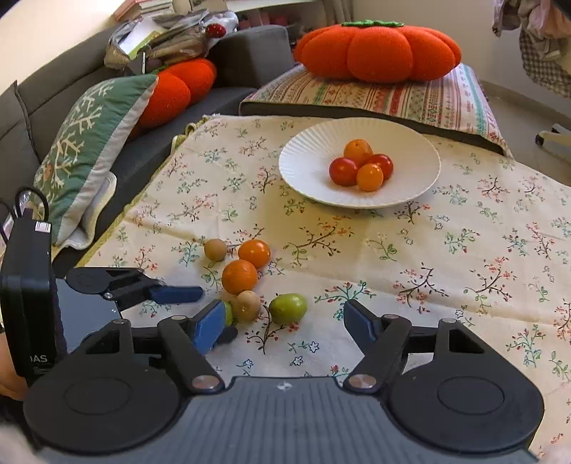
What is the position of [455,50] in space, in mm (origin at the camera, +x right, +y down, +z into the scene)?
(351, -393, 347)

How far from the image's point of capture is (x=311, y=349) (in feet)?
0.708

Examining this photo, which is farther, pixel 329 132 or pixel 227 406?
pixel 329 132

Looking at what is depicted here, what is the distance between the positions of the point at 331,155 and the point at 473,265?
0.797 ft

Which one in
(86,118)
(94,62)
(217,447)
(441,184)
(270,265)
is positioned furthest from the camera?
(94,62)

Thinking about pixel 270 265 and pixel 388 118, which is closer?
pixel 270 265

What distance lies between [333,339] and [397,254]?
0.367 ft

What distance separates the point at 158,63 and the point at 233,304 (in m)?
0.687

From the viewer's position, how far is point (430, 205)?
0.973ft

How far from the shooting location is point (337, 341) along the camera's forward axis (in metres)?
0.215

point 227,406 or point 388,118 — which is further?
point 388,118

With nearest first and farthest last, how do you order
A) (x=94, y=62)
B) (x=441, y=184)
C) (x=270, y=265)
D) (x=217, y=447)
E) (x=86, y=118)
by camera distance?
1. (x=217, y=447)
2. (x=270, y=265)
3. (x=441, y=184)
4. (x=86, y=118)
5. (x=94, y=62)

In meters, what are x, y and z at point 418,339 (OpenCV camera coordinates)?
(0.046, 0.033, 0.079)

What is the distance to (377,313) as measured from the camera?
22.6 cm

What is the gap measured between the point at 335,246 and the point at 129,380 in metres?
0.250

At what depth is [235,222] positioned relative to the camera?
0.335 metres

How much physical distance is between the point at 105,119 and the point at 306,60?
0.410 metres

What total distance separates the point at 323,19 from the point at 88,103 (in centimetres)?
183.7

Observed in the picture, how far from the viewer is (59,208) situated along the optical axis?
1.120 ft

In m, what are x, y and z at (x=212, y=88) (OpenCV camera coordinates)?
(-0.218, -0.472, 0.694)

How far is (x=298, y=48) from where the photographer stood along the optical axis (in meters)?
0.488

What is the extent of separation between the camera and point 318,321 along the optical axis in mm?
232

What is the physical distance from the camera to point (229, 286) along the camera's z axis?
0.255m
